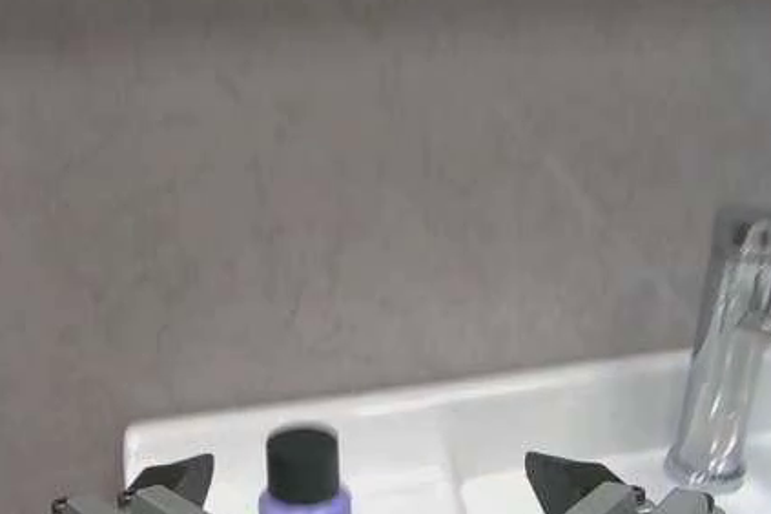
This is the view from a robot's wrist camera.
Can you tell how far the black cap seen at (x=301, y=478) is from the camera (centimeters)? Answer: Approx. 32.5 centimeters.
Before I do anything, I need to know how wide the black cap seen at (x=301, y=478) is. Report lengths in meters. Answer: Approx. 0.033 meters.
